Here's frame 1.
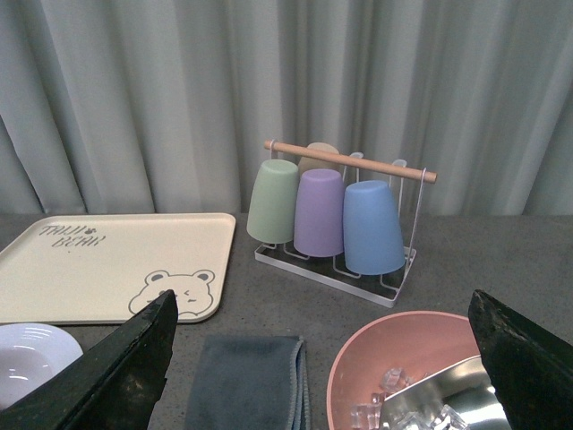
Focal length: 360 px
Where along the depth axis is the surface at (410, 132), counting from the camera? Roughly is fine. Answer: It's 65 cm away.
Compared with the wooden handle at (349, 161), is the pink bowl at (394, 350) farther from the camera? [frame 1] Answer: no
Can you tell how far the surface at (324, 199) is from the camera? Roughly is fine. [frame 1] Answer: It's roughly 46 cm from the lens.
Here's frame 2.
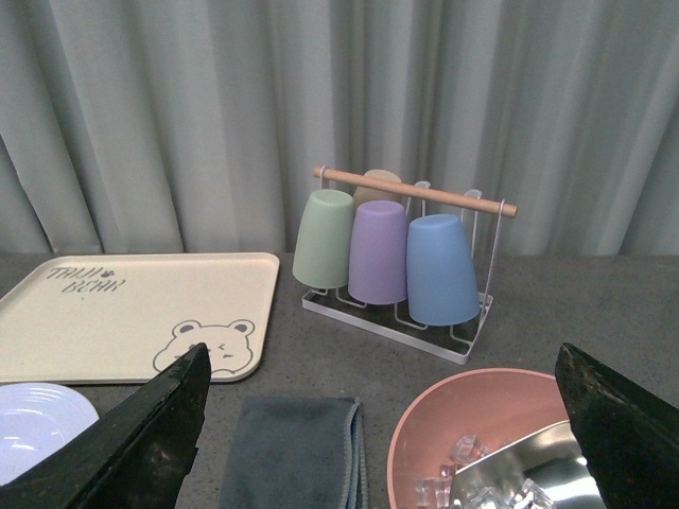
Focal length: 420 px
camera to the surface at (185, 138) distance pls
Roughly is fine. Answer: 63 cm.
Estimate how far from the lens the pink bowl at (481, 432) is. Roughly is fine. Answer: It's 36 cm away.
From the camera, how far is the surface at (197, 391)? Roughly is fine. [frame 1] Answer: About 38 cm from the camera.
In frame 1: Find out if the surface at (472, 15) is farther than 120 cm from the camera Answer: no
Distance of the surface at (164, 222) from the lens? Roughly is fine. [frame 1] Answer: I'd estimate 70 cm.
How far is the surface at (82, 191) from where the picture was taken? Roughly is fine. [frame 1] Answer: Maybe 71 cm.
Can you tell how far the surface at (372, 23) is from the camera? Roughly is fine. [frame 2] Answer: That's 58 cm.
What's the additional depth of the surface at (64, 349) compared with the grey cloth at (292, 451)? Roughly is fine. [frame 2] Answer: About 14 cm.
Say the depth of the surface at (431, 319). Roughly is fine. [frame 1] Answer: 34 cm or so.
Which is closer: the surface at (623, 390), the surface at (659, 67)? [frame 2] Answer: The surface at (623, 390), by the look of it.
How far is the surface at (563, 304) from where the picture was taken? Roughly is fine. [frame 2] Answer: Estimated at 59 cm.
